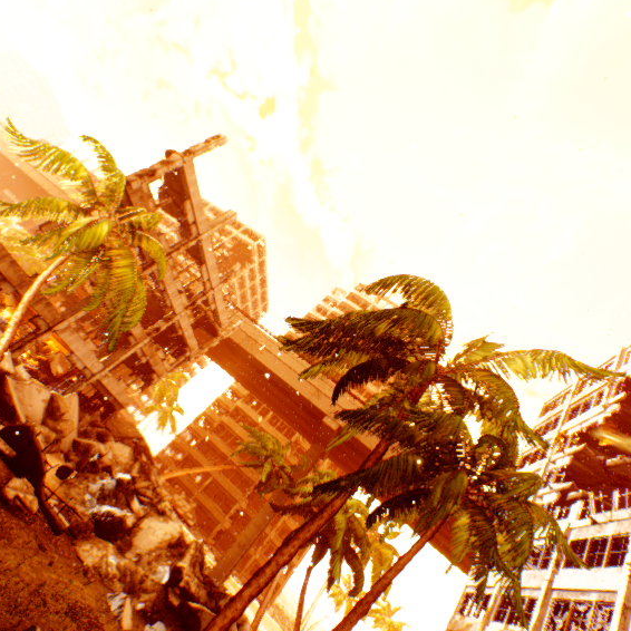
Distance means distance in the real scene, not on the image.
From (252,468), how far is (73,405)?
110 feet

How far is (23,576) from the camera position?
7.84 metres

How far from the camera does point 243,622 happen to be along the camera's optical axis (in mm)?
13255

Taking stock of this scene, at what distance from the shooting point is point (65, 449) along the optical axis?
17.4 metres

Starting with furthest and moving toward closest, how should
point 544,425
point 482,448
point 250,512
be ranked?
point 250,512, point 544,425, point 482,448

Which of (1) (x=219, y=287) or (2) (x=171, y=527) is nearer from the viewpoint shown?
(2) (x=171, y=527)

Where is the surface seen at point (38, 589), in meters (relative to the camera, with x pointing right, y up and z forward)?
(-6.13, -6.05, 7.76)

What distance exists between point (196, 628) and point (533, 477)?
10775 millimetres

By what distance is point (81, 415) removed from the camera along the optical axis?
2002 centimetres

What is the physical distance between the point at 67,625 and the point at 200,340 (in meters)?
44.9

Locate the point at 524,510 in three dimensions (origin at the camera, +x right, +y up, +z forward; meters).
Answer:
(3.72, -3.47, 6.39)

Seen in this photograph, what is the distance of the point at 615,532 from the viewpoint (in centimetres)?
1612

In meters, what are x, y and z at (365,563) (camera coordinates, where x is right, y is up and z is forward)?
(4.74, -23.96, 34.35)

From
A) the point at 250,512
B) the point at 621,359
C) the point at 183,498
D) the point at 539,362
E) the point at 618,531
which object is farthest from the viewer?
the point at 250,512

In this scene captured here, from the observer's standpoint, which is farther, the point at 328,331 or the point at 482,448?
the point at 328,331

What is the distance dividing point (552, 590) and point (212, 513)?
126ft

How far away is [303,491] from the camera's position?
2787 centimetres

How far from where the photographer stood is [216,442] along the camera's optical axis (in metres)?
49.7

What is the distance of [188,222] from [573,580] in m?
26.3

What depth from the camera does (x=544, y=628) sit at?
16.4 metres

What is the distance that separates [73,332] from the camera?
60.0 ft

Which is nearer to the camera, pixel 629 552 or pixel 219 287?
pixel 629 552

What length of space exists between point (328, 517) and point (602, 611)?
55.8 ft
